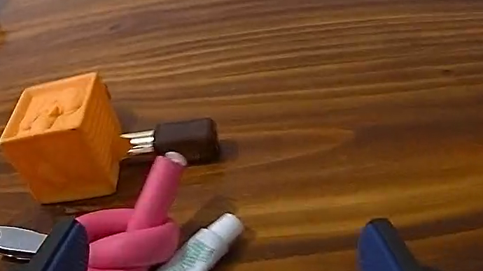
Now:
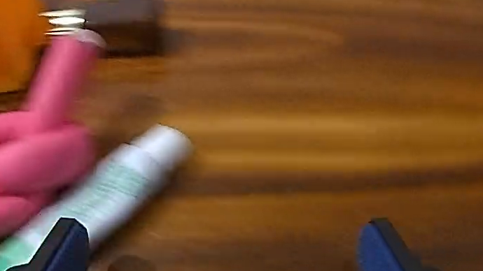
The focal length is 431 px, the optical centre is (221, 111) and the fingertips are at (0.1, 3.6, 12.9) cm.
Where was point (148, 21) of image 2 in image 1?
[208, 137]
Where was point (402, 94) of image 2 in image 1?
[403, 168]
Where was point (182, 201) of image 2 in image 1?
[241, 264]
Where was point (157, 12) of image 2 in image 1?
[214, 129]
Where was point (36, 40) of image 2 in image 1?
[121, 156]
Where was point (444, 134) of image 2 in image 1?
[436, 194]
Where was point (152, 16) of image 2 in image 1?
[211, 132]
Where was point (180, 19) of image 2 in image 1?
[230, 132]
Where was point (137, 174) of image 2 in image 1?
[207, 247]
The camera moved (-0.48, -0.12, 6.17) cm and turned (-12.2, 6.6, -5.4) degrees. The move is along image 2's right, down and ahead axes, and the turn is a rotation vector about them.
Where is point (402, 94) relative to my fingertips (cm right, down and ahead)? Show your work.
Match in image 1: (403, 168)
Lens distortion: significant, but it mostly cancels in the depth
Corrected for the turn = (403, 168) rotated by (12.2, -6.6, 5.4) degrees = (344, 89)
Shift in x = 344 - 402 = -58 px
Pixels from centre = 344 - 221 = 123 px
Depth = (focal length * move right - pixels from centre * move ahead) / shift = (431 * (-0.48) - 123 * 6.17) / (-58) = (-206.88 - 758.91) / (-58) = -965.79 / (-58) = 16.7 cm
Right of the camera ≈ 7.5 cm
Down from the camera ≈ -0.7 cm
Offset = (right, down, depth) - fingertips = (7.5, -0.7, 16.7) - (0.1, 3.6, 12.9) = (7.4, -4.3, 3.8) cm
Would the fingertips close on that exact spot? no
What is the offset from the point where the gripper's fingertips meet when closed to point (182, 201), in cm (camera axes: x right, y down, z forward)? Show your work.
Match in image 1: (241, 264)
Lens distortion: too large to triangulate
Estimated depth ≈ 14.4 cm
Right of the camera = (x - centre x) * depth / focal length = (182 - 221) * 14.4 / 431 = -1.3 cm
Down from the camera = (y - centre y) * depth / focal length = (201 - 111) * 14.4 / 431 = 3.0 cm
Offset = (right, down, depth) - fingertips = (-1.3, 3.0, 14.4) - (0.1, 3.6, 12.9) = (-1.4, -0.6, 1.5) cm
Would the fingertips close on that exact spot? no
